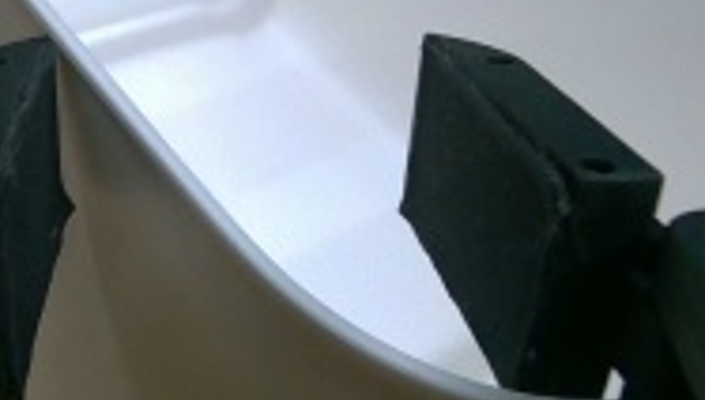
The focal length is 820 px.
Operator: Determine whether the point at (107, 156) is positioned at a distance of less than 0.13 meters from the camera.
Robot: yes
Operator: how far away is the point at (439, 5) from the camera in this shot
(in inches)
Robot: It's 11.5 inches away.
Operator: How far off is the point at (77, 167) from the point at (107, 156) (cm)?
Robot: Roughly 1.0 centimeters.
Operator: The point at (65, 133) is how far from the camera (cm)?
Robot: Roughly 10.5 centimeters from the viewpoint.
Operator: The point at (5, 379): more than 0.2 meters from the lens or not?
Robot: no
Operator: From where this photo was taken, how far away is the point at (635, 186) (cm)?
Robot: It's about 8.3 centimeters away.
